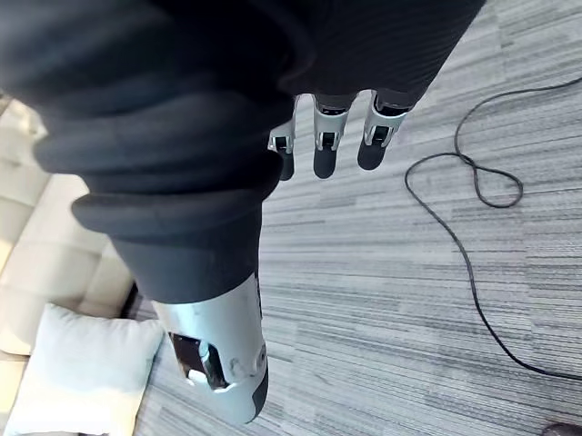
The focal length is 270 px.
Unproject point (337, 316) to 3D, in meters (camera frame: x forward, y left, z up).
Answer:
(0.696, -0.137, -0.222)

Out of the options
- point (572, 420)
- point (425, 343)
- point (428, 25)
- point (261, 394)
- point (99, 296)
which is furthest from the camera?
point (99, 296)

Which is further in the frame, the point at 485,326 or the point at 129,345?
the point at 129,345

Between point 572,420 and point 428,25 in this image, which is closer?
point 428,25

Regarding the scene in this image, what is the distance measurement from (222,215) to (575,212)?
2.378 feet

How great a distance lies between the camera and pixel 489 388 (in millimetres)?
482

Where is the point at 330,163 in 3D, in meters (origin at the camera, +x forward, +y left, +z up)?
(0.197, -0.034, 0.047)

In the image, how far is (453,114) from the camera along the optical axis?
737 millimetres

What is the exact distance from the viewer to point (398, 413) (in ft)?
1.773

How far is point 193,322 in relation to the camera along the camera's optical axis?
2.89 inches

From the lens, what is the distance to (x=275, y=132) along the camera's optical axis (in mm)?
135

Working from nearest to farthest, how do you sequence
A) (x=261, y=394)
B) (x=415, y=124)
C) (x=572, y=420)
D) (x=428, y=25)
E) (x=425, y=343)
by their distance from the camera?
(x=428, y=25) < (x=261, y=394) < (x=572, y=420) < (x=425, y=343) < (x=415, y=124)

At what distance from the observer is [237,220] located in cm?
6.4

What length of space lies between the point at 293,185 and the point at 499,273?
652 millimetres

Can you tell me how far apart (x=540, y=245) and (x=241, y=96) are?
693mm

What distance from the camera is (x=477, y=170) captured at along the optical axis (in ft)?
2.101

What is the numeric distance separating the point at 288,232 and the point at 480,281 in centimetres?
53.1

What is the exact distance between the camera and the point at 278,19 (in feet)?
0.140

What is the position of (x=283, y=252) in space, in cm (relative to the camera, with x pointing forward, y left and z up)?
(88.7, 0.2, -7.5)

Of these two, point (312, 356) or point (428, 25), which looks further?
point (312, 356)

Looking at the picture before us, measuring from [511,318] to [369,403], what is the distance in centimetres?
32.3

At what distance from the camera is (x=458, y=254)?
596mm

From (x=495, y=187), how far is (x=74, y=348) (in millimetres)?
1324
